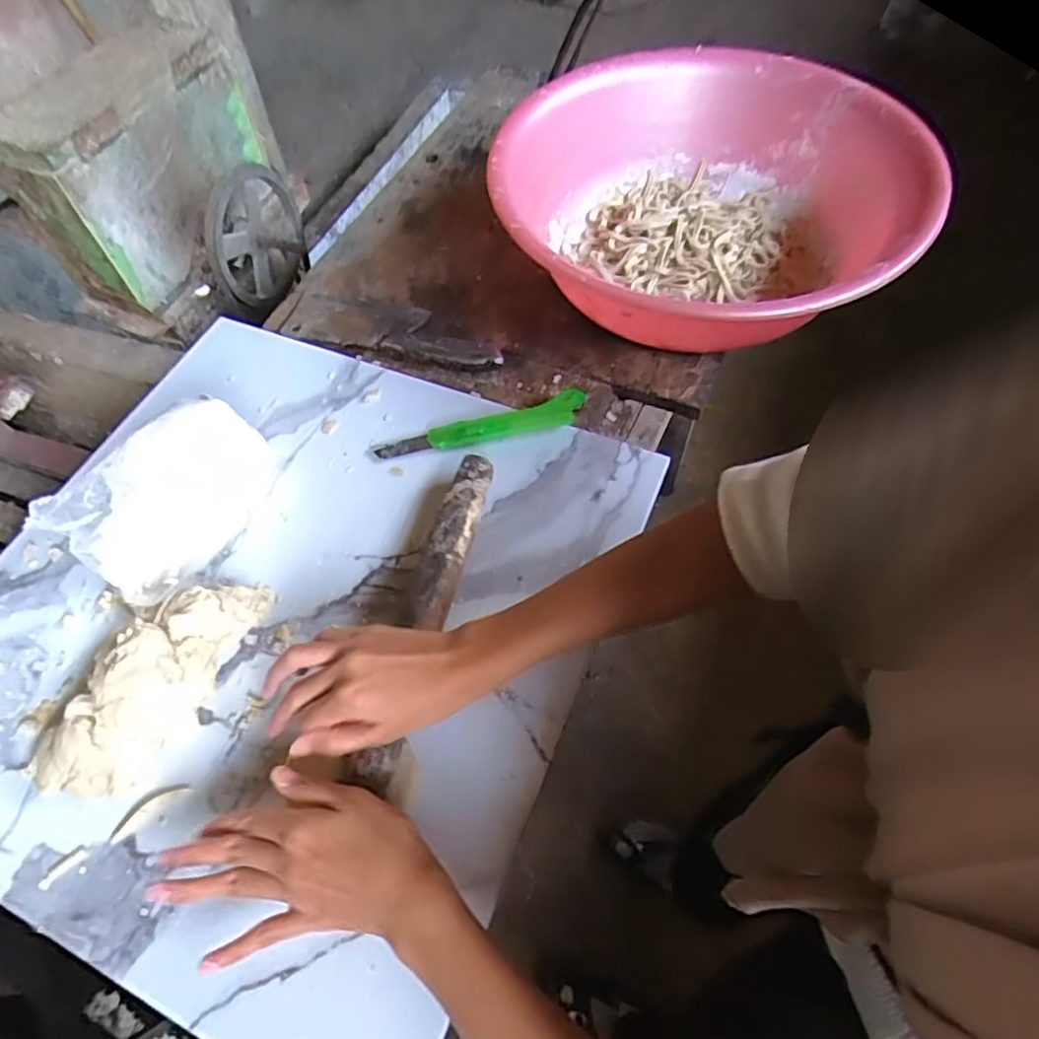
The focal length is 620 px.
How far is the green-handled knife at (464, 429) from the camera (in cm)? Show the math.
Edges: (376, 459), (585, 399)
True size across the line of sight ≈ 19.6 cm
Size in pixels = √((585 - 376)² + (459 - 399)²) = 217 px
Distance = focal length · true size / size in pixels = 620 · 19.6 / 217 = 56.0 cm
